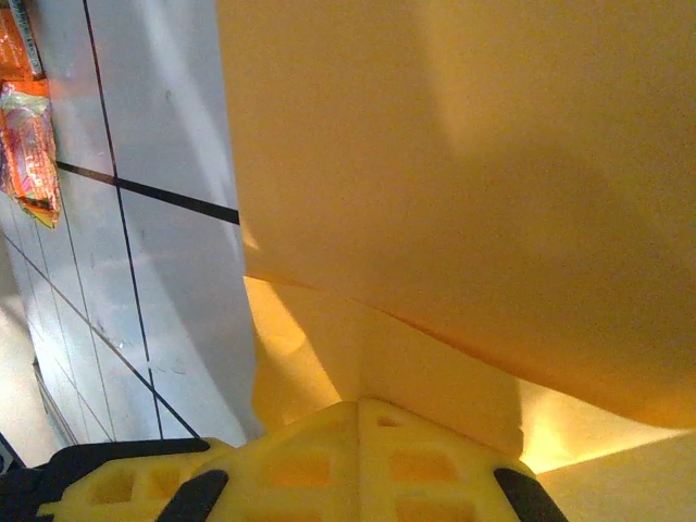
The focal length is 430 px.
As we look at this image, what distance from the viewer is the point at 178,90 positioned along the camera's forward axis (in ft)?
0.391

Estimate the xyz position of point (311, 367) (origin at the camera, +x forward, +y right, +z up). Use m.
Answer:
(0.103, -0.009, -0.024)

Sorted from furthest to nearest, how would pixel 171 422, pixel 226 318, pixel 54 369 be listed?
1. pixel 54 369
2. pixel 171 422
3. pixel 226 318

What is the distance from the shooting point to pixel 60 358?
400mm

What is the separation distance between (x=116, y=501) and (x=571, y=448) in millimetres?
107

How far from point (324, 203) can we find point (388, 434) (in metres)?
0.045

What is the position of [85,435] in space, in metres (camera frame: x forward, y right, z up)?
(0.406, -0.250, -0.162)

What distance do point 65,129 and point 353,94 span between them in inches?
7.55

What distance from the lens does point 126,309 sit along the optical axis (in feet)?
0.672

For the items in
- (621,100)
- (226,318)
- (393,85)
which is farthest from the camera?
(226,318)

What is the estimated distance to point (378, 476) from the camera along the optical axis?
2.41 inches

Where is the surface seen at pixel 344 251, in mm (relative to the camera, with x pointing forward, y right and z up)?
(87, -1, 3)

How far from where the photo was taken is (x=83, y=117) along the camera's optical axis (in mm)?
183

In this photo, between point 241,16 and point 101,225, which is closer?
point 241,16

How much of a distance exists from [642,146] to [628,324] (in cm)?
2.2

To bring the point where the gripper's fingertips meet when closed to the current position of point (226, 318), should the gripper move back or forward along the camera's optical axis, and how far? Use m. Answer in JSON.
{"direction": "forward", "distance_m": 0.039}

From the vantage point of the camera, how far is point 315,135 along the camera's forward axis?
0.278 ft

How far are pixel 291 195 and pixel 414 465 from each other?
0.059 metres

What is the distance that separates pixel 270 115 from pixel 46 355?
0.503 m

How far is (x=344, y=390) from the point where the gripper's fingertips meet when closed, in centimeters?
0.8

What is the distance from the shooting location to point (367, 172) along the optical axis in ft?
0.254

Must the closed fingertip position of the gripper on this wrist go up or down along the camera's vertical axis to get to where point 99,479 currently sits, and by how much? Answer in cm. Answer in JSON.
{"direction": "down", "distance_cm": 1.9}

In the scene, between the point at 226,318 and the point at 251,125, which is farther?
the point at 226,318

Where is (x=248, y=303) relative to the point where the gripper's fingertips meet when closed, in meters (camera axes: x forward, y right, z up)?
(0.027, -0.030, 0.024)

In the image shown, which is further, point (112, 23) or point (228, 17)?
point (112, 23)

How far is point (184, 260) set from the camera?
144mm

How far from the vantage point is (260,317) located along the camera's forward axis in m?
0.113
